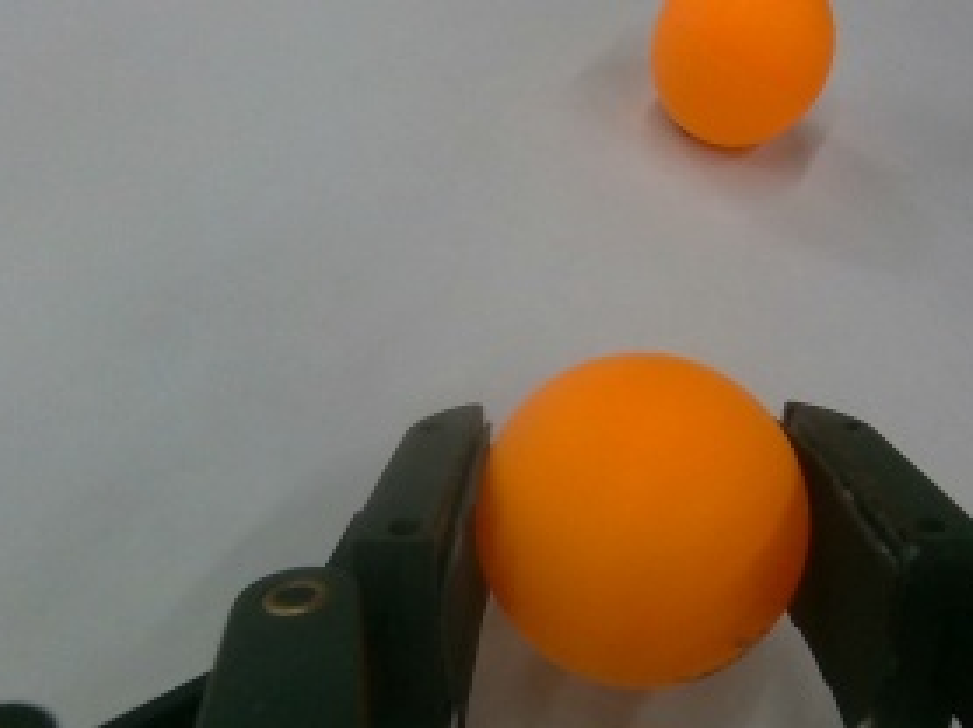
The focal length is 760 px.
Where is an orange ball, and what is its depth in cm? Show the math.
Pixel: (743, 50)
Edges: (652, 73), (827, 73)
Apparent size = 827 - 652 = 175 px
Physical size: about 3.7 cm
Distance from the camera = focal length * physical size / apparent size = 760 * 3.7 / 175 = 16.1 cm
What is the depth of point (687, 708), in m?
0.11
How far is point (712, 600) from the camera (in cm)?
7.0
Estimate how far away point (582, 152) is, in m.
0.17
